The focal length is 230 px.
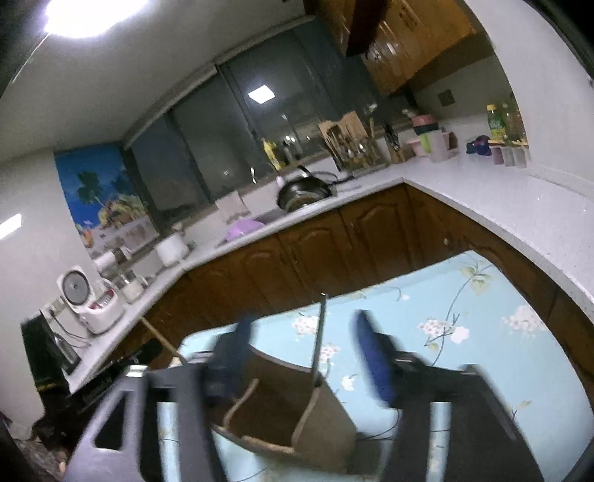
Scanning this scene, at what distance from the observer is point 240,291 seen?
1.332 metres

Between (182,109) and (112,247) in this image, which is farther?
(182,109)

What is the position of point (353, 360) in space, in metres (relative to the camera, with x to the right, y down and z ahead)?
(0.077, 0.157, 0.302)

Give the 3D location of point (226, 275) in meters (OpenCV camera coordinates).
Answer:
(-0.438, 0.130, 1.298)

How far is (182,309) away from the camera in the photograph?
125.3 cm

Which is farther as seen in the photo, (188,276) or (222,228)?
(222,228)

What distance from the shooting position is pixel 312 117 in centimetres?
162.1

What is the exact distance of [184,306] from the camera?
1276 mm

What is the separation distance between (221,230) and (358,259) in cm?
121.8

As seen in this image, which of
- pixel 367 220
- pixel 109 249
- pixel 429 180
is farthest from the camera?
pixel 109 249

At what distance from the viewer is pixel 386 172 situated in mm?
1134

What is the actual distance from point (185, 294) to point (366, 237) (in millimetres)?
1148

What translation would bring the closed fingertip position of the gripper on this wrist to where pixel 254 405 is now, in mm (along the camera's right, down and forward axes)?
(-43, 102, 42)

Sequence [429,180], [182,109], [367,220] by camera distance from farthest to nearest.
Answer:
[182,109] → [367,220] → [429,180]

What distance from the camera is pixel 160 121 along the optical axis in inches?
61.83

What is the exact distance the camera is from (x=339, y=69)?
140.9 cm

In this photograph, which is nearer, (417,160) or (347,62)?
(417,160)

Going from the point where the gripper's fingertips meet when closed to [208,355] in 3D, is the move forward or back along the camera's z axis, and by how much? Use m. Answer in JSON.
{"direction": "back", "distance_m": 0.050}

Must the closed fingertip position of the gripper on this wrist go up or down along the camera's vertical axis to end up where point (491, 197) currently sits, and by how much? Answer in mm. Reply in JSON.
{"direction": "up", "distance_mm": 178}

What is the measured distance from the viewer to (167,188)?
1846 mm

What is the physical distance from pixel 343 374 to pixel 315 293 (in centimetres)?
98.5

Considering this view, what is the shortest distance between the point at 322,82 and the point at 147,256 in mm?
1993

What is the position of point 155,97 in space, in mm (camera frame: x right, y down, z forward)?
(-1252, -1351, 1317)

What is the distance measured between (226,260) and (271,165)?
3.174 feet

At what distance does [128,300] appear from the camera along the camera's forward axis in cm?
110.1

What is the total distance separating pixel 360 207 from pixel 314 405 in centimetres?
99.2

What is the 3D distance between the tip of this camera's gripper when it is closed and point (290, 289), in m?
1.164
